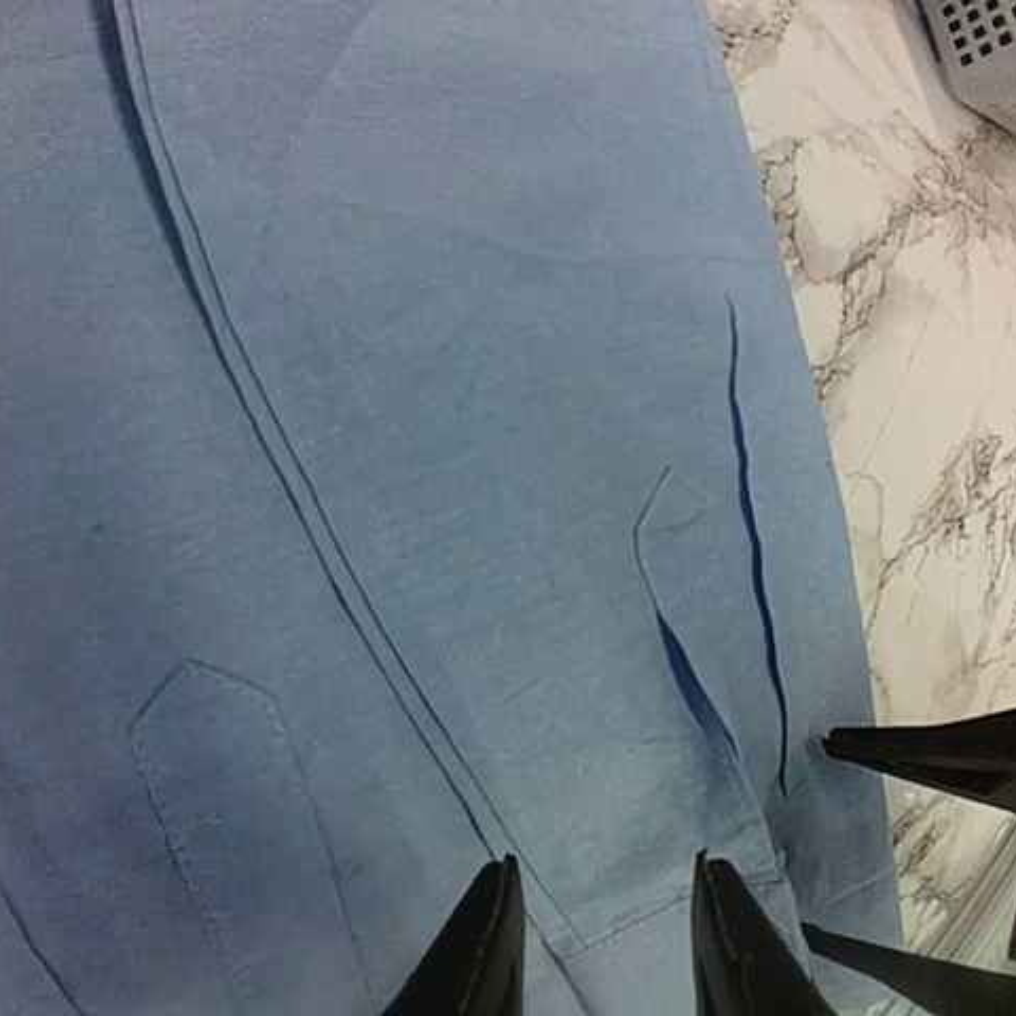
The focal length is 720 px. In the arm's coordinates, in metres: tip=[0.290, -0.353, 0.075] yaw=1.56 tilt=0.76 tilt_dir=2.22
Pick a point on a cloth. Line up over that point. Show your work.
Cloth: pixel (379, 530)
Going straight down, the gripper lands at: (444, 784)
Error right in the picture ≈ -0.012 m
Error up in the picture ≈ 0.053 m
Picture right, in the arm's axes = (cos(yaw), sin(yaw)) = (cos(1.56), sin(1.56)) = (0.011, 1.000)
Picture up, in the arm's axes = (-sin(yaw), cos(yaw)) = (-1.000, 0.011)
Move = error right × picture right + error up × picture up = -0.012 × (0.011, 1.000) + 0.053 × (-1.000, 0.011) = (-0.053, -0.011) m
Goal = tip + move = (0.290, -0.353) + (-0.053, -0.011) = (0.237, -0.364) m
Length of the move = √((-0.053)² + (-0.011)²) = 0.054 m
Lined up before moving (within 0.02 m)? 0.054 ≥ 0.02, so no
